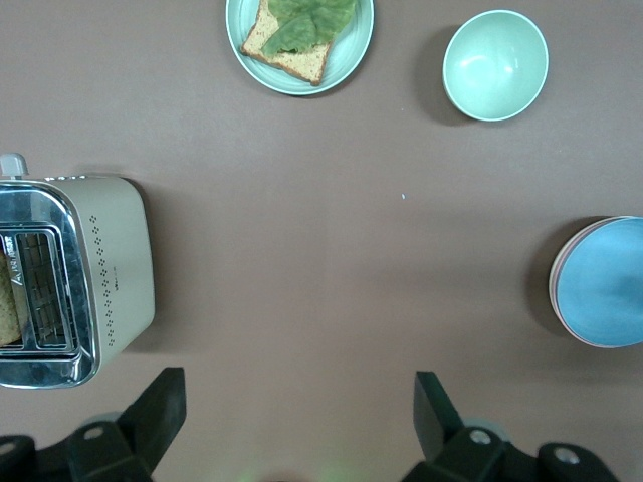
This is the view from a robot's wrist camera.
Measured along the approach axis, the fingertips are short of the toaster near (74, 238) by 27.0 centimeters.
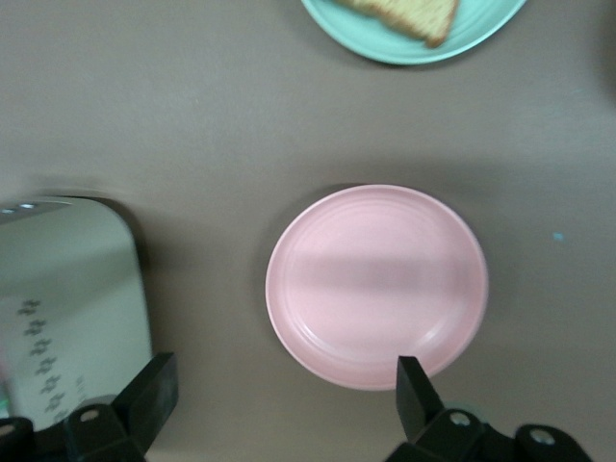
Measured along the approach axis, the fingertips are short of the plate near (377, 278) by 19.4 centimeters.
